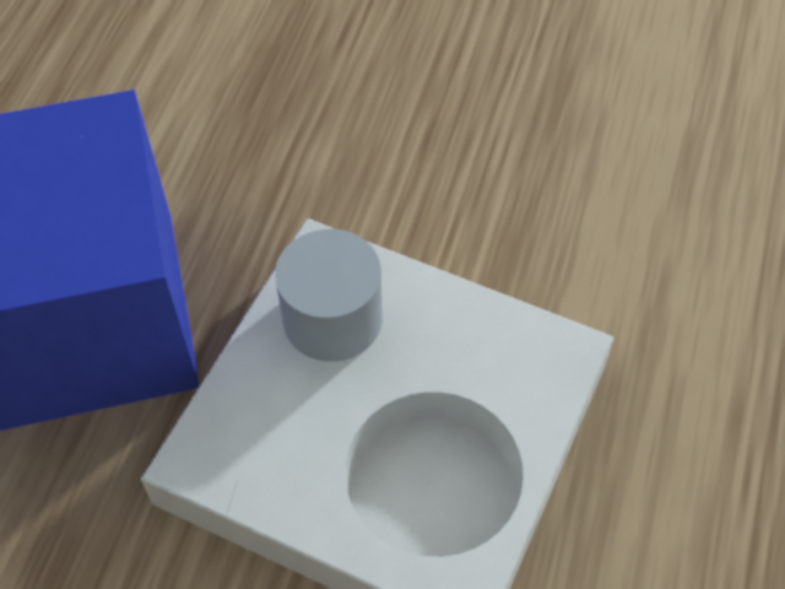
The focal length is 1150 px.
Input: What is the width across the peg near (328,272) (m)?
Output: 0.026
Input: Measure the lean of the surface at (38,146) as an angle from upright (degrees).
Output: 90
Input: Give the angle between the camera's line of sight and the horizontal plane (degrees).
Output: 57
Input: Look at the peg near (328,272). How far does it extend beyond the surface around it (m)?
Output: 0.022
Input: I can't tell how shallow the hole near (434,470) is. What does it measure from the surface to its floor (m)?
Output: 0.015
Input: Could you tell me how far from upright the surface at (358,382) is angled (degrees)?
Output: 90
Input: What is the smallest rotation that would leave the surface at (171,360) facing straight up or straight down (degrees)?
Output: 90
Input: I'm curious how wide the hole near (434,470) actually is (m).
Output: 0.043
